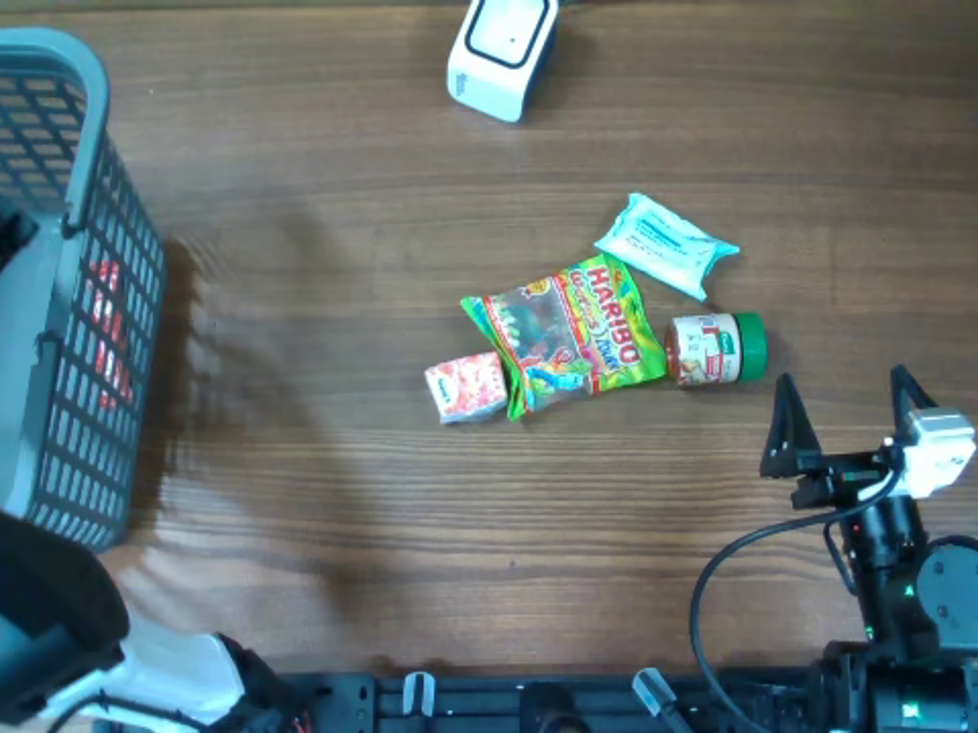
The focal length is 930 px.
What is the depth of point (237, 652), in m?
0.714
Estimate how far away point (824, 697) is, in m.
0.702
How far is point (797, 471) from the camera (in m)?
0.695
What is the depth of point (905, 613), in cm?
61.6
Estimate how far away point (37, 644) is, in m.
0.451
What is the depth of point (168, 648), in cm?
60.4
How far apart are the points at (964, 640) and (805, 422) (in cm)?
18.4
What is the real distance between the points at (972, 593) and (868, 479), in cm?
11.3
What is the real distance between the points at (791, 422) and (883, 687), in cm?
19.2
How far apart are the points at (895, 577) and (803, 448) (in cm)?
10.6
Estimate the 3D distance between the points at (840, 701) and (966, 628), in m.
0.123
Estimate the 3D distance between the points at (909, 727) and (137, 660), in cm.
49.4
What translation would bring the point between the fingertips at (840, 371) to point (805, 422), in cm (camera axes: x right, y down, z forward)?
-4.3, 3.8, -4.8
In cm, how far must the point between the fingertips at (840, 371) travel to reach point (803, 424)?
7.7
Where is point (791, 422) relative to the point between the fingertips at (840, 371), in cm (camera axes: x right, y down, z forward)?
-5.3, 3.8, -4.6
